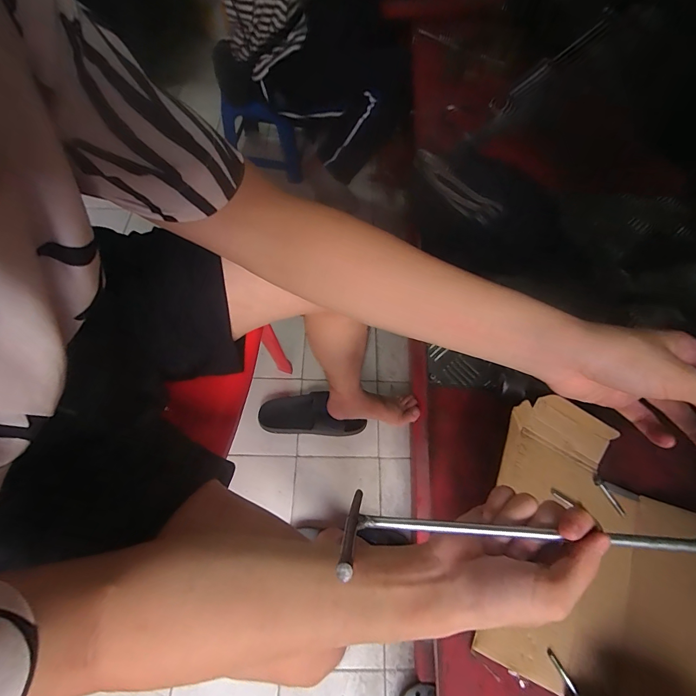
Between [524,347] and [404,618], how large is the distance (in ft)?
0.66

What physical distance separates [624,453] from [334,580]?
0.37 meters

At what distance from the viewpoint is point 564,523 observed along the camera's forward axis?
24.0 centimetres

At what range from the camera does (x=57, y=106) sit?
0.644ft

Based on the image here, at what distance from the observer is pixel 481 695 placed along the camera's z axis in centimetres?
32.4

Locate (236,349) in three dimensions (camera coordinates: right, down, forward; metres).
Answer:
(-0.162, 0.003, 0.538)

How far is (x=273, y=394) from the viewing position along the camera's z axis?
920mm

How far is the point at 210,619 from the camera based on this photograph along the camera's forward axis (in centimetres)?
24.2

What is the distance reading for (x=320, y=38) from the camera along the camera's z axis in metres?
0.87

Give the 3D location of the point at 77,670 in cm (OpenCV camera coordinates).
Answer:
(-16.3, 19.5, 22.3)

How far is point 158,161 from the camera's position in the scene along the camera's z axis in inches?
9.03

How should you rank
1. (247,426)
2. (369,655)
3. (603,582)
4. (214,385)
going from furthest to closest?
(247,426), (369,655), (214,385), (603,582)

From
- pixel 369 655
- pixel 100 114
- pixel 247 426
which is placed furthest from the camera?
pixel 247 426

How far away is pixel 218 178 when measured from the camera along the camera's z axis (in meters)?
0.25

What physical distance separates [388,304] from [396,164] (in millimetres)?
916

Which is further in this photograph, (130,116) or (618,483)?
(618,483)

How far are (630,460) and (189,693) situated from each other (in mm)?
829

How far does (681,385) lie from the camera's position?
0.23 meters

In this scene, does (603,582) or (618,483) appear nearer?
(603,582)

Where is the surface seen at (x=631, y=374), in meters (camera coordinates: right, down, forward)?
(0.190, 0.018, 0.240)

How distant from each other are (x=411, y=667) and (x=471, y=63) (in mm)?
1228

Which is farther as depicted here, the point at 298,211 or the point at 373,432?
the point at 373,432

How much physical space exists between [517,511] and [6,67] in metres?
0.38
